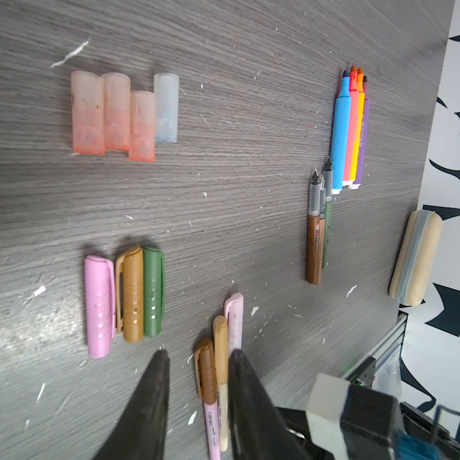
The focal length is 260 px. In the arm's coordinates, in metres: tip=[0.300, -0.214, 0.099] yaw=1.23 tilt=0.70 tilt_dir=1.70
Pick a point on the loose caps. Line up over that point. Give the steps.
Loose caps: pixel (125, 296)
Where the gripper would land: (114, 289)
Offset right in the picture: about 0.006 m
Offset up in the picture: about -0.005 m
Picture right, in the arm's axes = (cos(yaw), sin(yaw)) = (cos(1.23), sin(1.23)) = (0.334, 0.942)
Picture up, in the arm's axes = (-sin(yaw), cos(yaw)) = (-0.942, 0.334)
Move = offset right * picture right + offset up * picture up = 0.006 * (0.334, 0.942) + (-0.005) * (-0.942, 0.334) = (0.007, 0.004) m
New position = tip + move = (0.300, -0.214) + (0.007, 0.004) = (0.307, -0.210) m
Length of the move = sqrt(0.007^2 + 0.004^2) = 0.008 m
Lined up before moving (within 0.02 m)? 0.008 < 0.02, so yes
